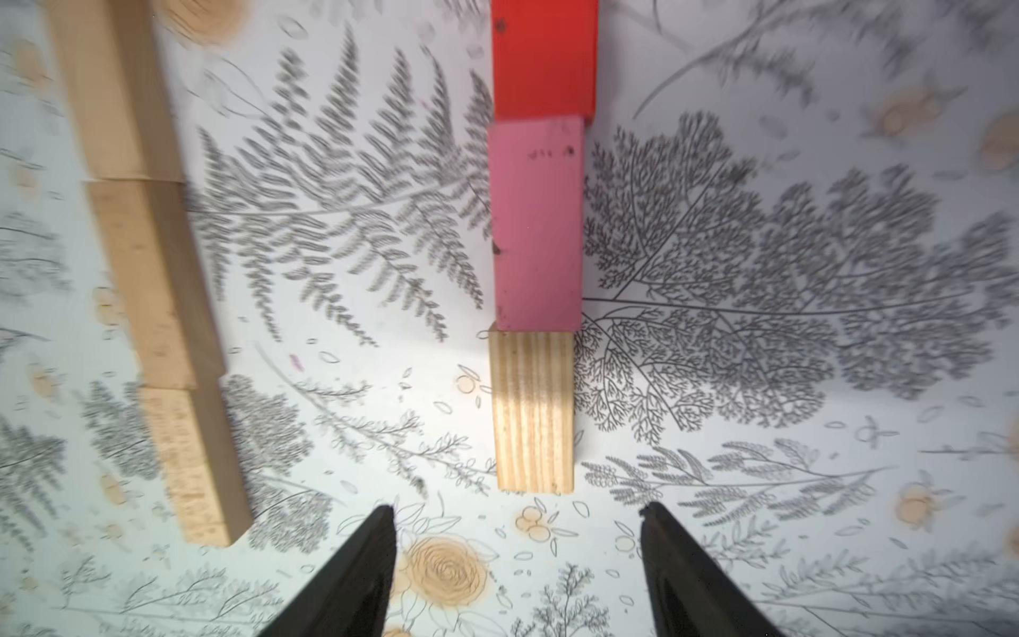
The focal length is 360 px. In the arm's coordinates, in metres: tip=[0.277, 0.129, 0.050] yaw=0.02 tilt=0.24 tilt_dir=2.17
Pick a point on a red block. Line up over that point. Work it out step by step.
Red block: at (543, 32)
Going straight down, the gripper lands at: (530, 440)
Error right in the picture ≈ 0.001 m
Error up in the picture ≈ 0.120 m
Picture right, in the arm's axes = (cos(yaw), sin(yaw)) = (cos(0.02), sin(0.02)) = (1.000, 0.020)
Picture up, in the arm's axes = (-sin(yaw), cos(yaw)) = (-0.020, 1.000)
Move = error right * picture right + error up * picture up = 0.001 * (1.000, 0.020) + 0.120 * (-0.020, 1.000) = (-0.001, 0.120) m
Target = tip + move = (0.277, 0.129) + (-0.001, 0.120) = (0.276, 0.249) m
Distance to move = sqrt((-0.001)^2 + 0.120^2) = 0.120 m
Lined up already (within 0.02 m)? 0.120 >= 0.02, so no
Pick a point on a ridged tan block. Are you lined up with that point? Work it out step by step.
Ridged tan block: at (532, 356)
Going straight down, the gripper lands at: (530, 440)
Error right in the picture ≈ 0.001 m
Error up in the picture ≈ 0.030 m
Picture right, in the arm's axes = (cos(yaw), sin(yaw)) = (cos(0.02), sin(0.02)) = (1.000, 0.020)
Picture up, in the arm's axes = (-sin(yaw), cos(yaw)) = (-0.020, 1.000)
Move = error right * picture right + error up * picture up = 0.001 * (1.000, 0.020) + 0.030 * (-0.020, 1.000) = (0.000, 0.030) m
Target = tip + move = (0.277, 0.129) + (0.000, 0.030) = (0.277, 0.159) m
Distance to move = sqrt(0.000^2 + 0.030^2) = 0.030 m
Lined up (within 0.02 m)? 0.030 >= 0.02, so no
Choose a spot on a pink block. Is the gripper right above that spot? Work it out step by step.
Pink block: at (535, 149)
Going straight down, the gripper lands at: (530, 440)
Error right in the picture ≈ 0.000 m
Error up in the picture ≈ 0.092 m
Picture right, in the arm's axes = (cos(yaw), sin(yaw)) = (cos(0.02), sin(0.02)) = (1.000, 0.020)
Picture up, in the arm's axes = (-sin(yaw), cos(yaw)) = (-0.020, 1.000)
Move = error right * picture right + error up * picture up = 0.000 * (1.000, 0.020) + 0.092 * (-0.020, 1.000) = (-0.002, 0.092) m
Target = tip + move = (0.277, 0.129) + (-0.002, 0.092) = (0.275, 0.221) m
Distance to move = sqrt((-0.002)^2 + 0.092^2) = 0.092 m
Lined up (within 0.02 m)? 0.092 >= 0.02, so no
